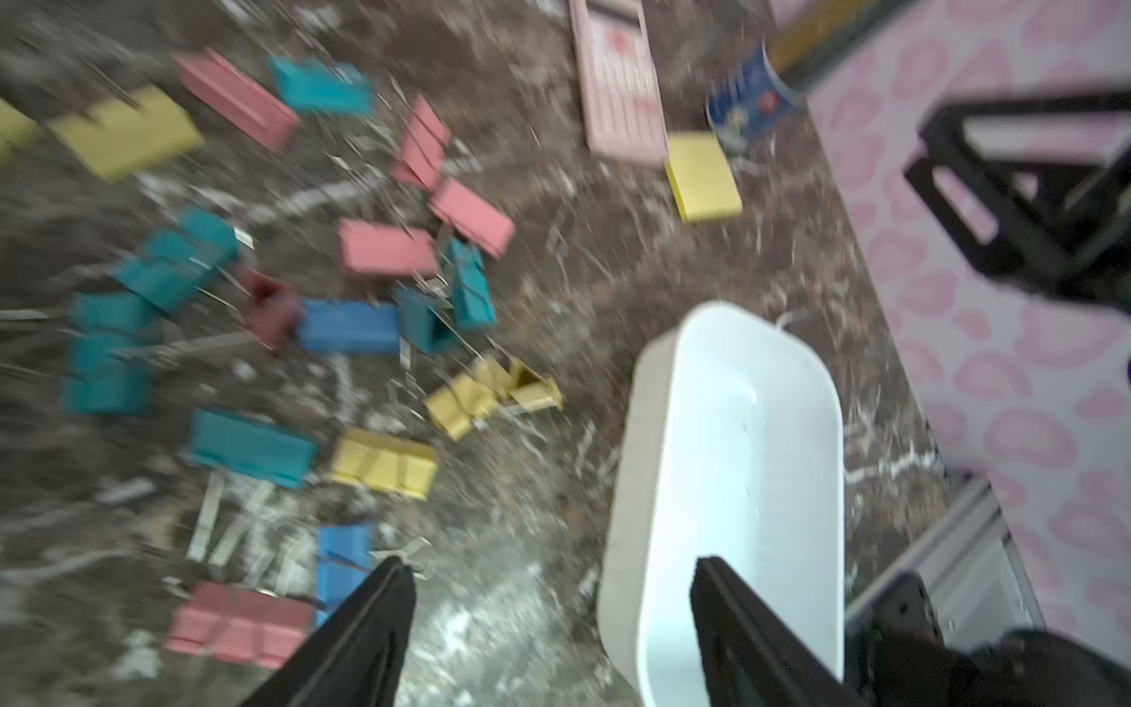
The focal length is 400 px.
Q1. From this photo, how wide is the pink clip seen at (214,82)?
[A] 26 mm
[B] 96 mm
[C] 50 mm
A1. A

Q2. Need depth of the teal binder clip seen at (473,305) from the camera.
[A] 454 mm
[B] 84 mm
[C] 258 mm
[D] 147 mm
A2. C

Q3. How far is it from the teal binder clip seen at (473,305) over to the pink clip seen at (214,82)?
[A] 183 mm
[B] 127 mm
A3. A

